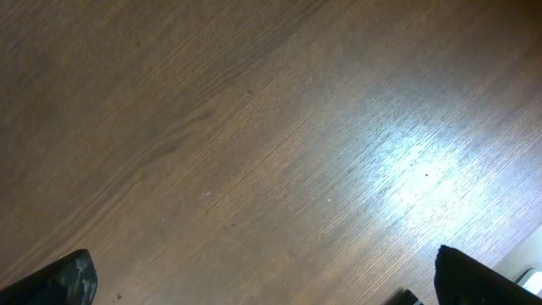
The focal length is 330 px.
For this image, determine the depth of pixel column 416, row 32. In cm, please. Reply in plain English.
Answer:
Pixel column 416, row 32 lies at roughly 35.8 cm from the camera.
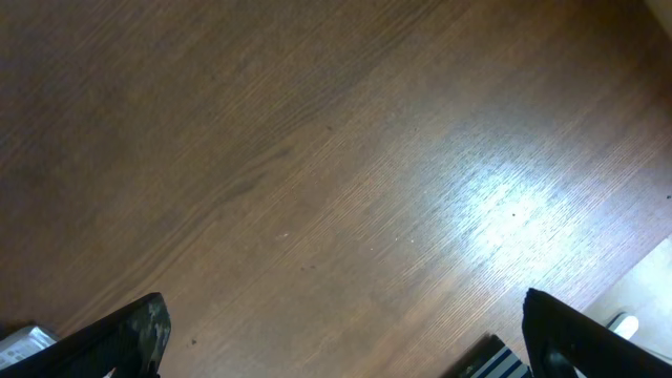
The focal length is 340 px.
For this image, determine the depth of pixel column 133, row 58. In cm, please. Reply in plain English.
Answer:
Pixel column 133, row 58 lies at roughly 31.7 cm from the camera.
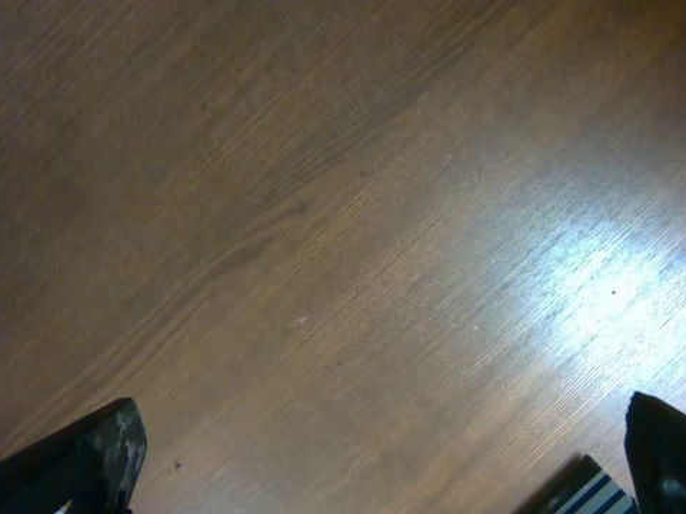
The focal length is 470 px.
For this image, determine the depth of pixel column 226, row 100. In cm, please. Reply in plain English.
Answer:
Pixel column 226, row 100 lies at roughly 33.1 cm from the camera.
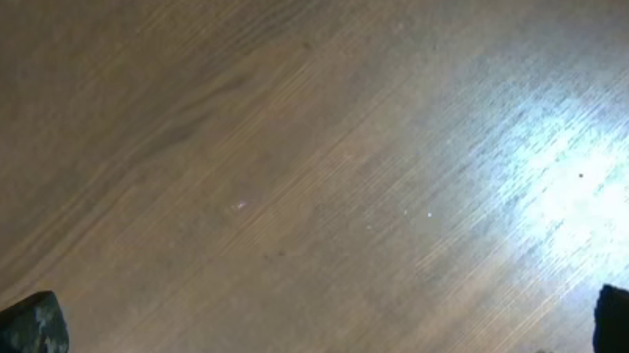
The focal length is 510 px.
For this image, determine the depth of pixel column 243, row 3. In cm, please. Reply in plain English.
Answer:
Pixel column 243, row 3 lies at roughly 32.7 cm from the camera.
